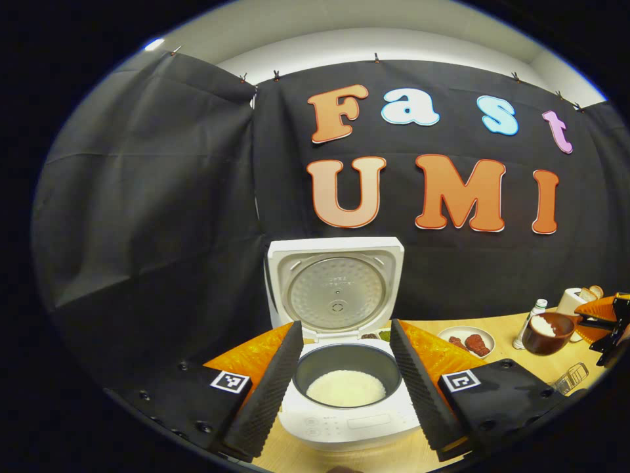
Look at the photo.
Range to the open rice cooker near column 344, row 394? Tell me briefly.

It's about 13.4 inches away.

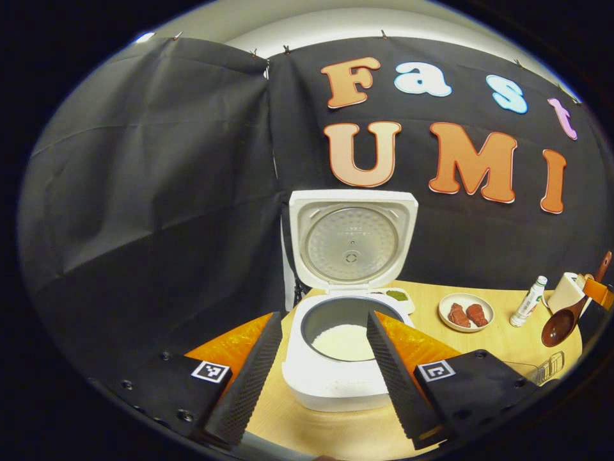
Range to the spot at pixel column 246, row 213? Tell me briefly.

It's about 35.5 inches away.

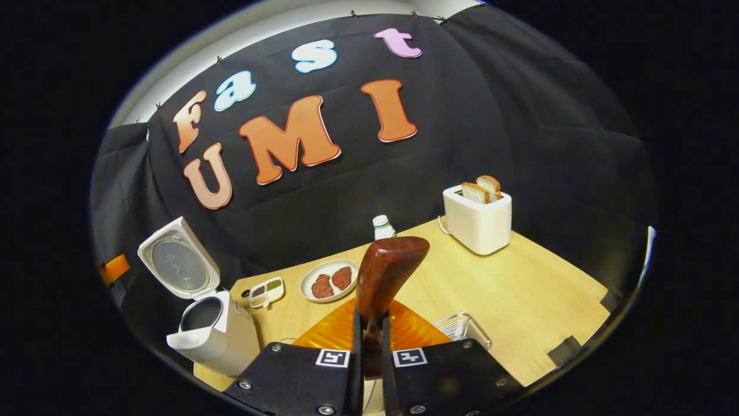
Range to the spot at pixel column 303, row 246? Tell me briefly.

It's about 30.4 inches away.

